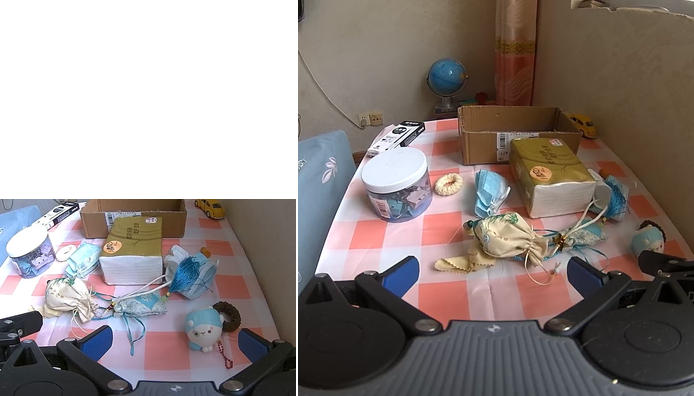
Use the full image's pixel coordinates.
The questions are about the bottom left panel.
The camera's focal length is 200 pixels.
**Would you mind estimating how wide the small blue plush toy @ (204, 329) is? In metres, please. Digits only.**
0.04

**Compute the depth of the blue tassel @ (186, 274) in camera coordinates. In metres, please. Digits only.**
0.28

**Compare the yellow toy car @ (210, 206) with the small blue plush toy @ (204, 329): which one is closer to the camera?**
small blue plush toy

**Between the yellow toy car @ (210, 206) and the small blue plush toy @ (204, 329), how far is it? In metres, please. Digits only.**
0.39

